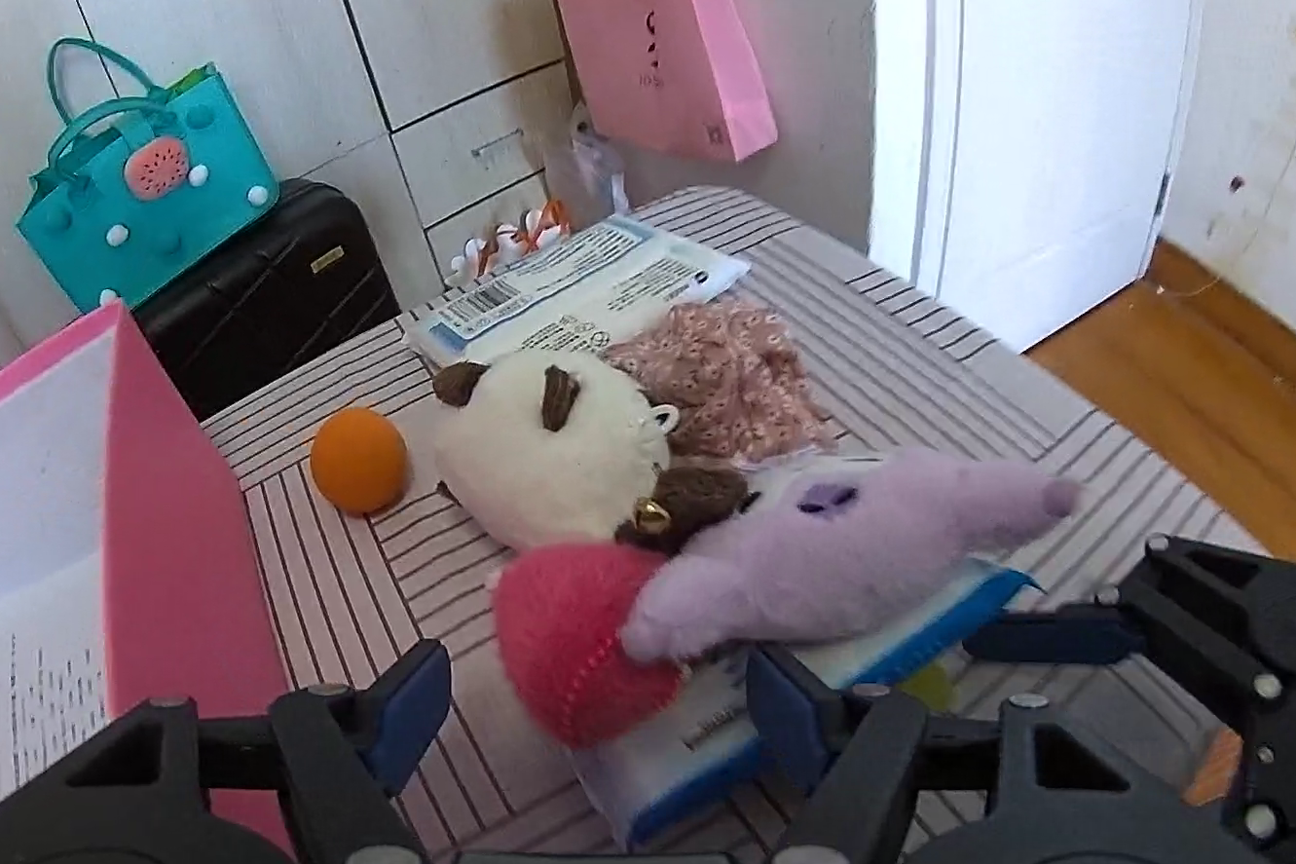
**Suppose the purple plush leans over sideways onto the orange ball. Which side of the purple plush should be propped, right or left, camera's view?**
Left.

**Sweeping across the picture rightward, which of the purple plush or the orange ball gets touched last?**
The purple plush.

**In a re-render with exponential distance fog, which would show weaker contrast, the orange ball or the purple plush?**
The orange ball.

**For which would a laser rangefinder at the camera measure a shorter light flight time: the orange ball or the purple plush?**
The purple plush.

